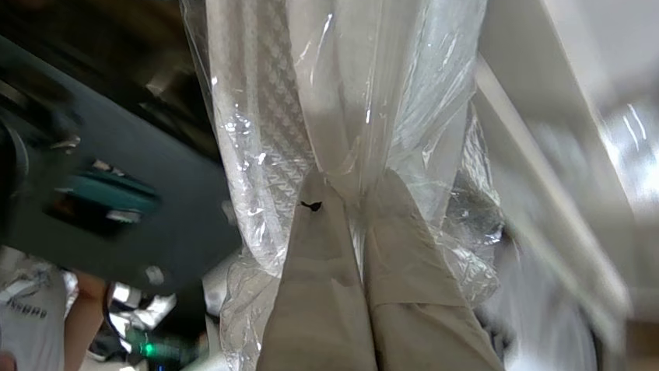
* **how much farther pixel 587,36 is than pixel 190,222:** 6.4 in.
